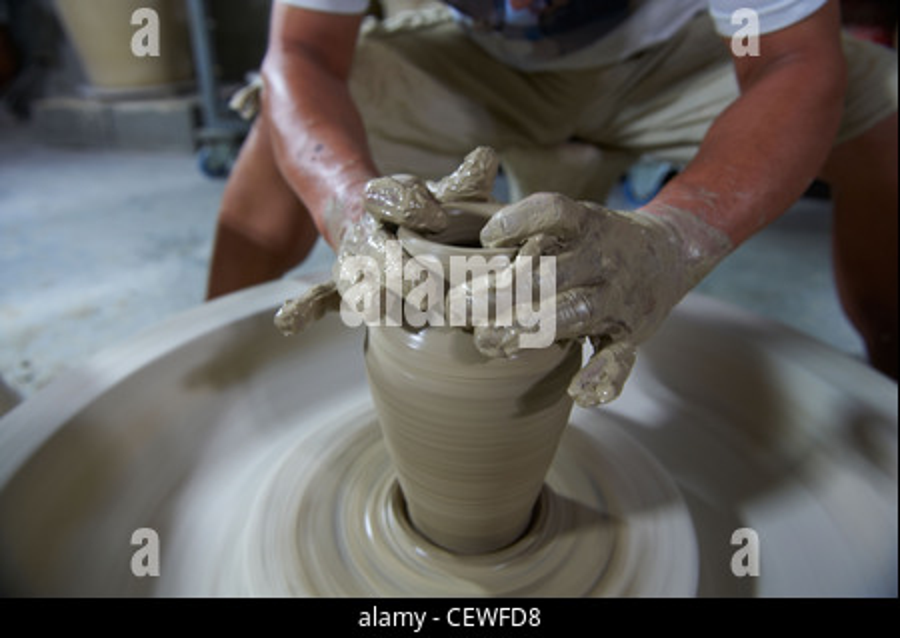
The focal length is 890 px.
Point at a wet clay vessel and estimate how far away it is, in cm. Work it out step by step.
Location: (467, 417)
Edge pixels: (455, 209), (483, 553)
Span in the image = sqrt((483 - 455)^2 + (553 - 209)^2) = 345 px
True span: about 22.0 cm
Distance from the camera = focal length * true span / span in the image = 890 * 22.0 / 345 = 56.8 cm
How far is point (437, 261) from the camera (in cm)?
50.9
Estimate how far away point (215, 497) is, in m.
0.73
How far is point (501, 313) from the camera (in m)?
0.49
